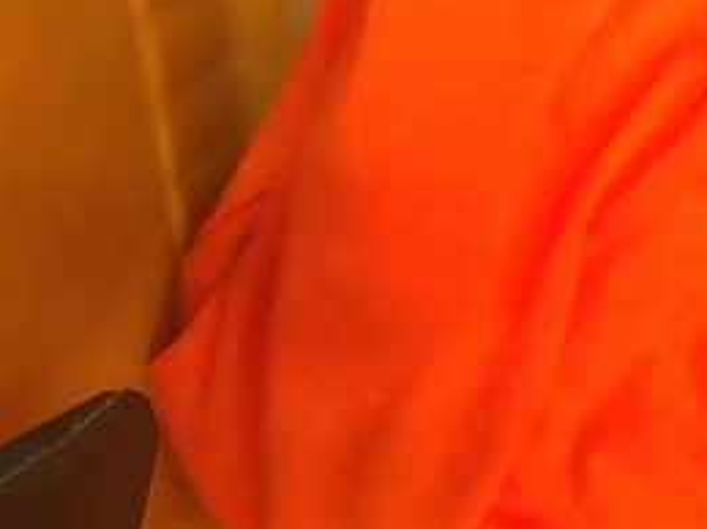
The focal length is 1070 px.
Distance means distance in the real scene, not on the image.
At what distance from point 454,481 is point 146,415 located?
6.4 cm

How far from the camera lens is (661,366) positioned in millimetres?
189

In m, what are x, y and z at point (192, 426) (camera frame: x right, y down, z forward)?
(-0.032, 0.033, 0.220)

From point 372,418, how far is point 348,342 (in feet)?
0.049

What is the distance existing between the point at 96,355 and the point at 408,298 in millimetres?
57

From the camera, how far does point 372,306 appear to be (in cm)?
19.4

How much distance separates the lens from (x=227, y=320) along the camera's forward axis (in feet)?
0.703

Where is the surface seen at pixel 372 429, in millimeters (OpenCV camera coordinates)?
(4, 31, 198)

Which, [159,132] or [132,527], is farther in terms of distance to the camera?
[159,132]

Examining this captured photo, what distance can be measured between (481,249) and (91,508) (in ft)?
0.276

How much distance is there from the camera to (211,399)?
217mm

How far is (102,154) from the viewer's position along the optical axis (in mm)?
195

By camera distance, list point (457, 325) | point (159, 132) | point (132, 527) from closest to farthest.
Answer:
1. point (132, 527)
2. point (457, 325)
3. point (159, 132)

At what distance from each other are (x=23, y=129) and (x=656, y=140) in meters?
0.103

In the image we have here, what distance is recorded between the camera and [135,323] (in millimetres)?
210

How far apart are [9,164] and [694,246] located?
0.371 feet

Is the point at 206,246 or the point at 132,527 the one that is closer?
the point at 132,527

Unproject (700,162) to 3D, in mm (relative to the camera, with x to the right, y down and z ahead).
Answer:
(59, -17, 176)

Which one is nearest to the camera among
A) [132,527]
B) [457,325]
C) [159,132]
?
[132,527]

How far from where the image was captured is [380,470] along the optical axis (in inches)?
7.75

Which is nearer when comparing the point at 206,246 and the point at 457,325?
the point at 457,325

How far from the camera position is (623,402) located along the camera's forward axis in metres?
0.193

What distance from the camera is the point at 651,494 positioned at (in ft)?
0.631
